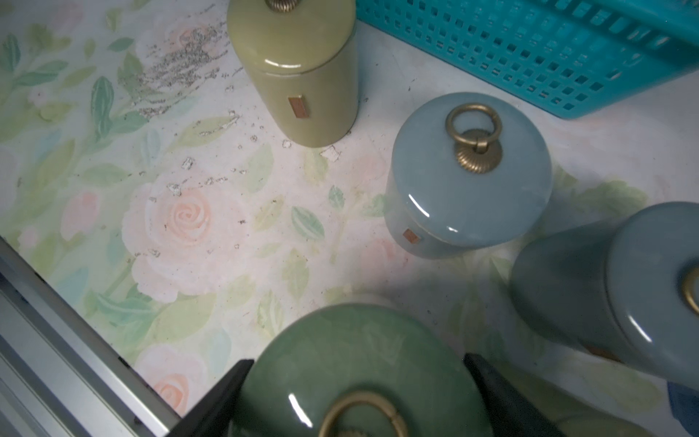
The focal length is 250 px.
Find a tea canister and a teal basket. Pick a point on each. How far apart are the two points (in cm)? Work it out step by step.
Tea canister: at (469, 178), depth ≈ 11.5 cm
Teal basket: at (569, 53), depth ≈ 16.9 cm
Gap across the image ≈ 13.1 cm
Depth gap = 16.9 − 11.5 = 5.4 cm
Straight-line distance = √(gap across the image² + depth gap²) = √(13.1² + 5.4²) = 14.2 cm
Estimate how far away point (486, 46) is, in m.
0.198
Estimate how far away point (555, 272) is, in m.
0.150
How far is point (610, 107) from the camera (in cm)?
22.1
